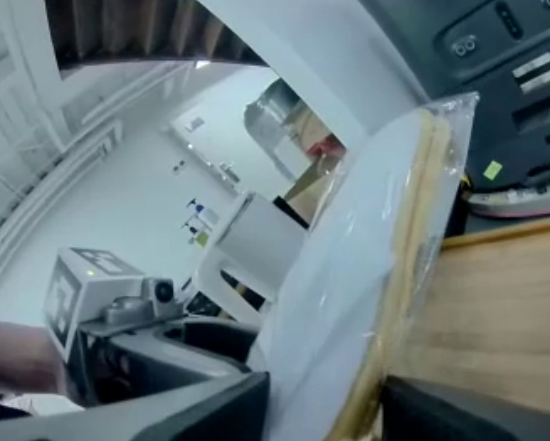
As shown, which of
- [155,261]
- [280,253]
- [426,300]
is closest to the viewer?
[426,300]

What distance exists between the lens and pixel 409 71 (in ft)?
2.794

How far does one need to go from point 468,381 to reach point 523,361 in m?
0.057

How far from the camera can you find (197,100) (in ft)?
11.719

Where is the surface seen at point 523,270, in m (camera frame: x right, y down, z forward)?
(0.260, 0.045, 0.186)

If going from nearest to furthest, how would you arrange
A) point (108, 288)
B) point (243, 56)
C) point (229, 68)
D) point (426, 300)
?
point (108, 288) → point (426, 300) → point (243, 56) → point (229, 68)

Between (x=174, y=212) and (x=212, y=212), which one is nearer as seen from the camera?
(x=212, y=212)

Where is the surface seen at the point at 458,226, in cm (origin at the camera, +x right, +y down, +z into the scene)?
(63.1, 0.4, 74.2)

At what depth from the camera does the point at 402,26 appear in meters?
0.504

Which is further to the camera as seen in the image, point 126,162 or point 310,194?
point 126,162

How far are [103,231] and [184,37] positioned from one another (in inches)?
86.11

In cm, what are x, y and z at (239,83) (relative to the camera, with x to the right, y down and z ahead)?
(-58.7, -208.7, 380.3)

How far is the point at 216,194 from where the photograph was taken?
3384 millimetres

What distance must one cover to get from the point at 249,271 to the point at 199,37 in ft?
8.230

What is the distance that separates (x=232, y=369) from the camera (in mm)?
120

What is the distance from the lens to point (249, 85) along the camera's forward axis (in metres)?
3.844

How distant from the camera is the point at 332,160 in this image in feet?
4.110

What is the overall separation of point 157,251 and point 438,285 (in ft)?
10.402

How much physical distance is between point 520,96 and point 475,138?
166 mm

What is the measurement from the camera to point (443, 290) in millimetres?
267

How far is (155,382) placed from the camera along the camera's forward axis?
0.419ft

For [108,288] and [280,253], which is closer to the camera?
[108,288]

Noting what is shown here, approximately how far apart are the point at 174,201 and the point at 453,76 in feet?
10.416
